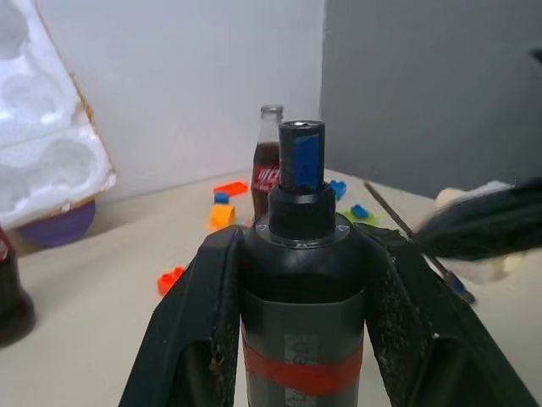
- the black red-banded electric screwdriver seen at (x=302, y=253) depth (from camera): 8 centimeters
- the spot at pixel (x=139, y=368) depth (from camera): 6 centimeters
- distant one of the spot at pixel (x=333, y=340), the spot at pixel (x=17, y=84): the spot at pixel (x=17, y=84)
- farther one between the spot at pixel (x=16, y=338) and the spot at pixel (x=56, y=109): the spot at pixel (x=56, y=109)
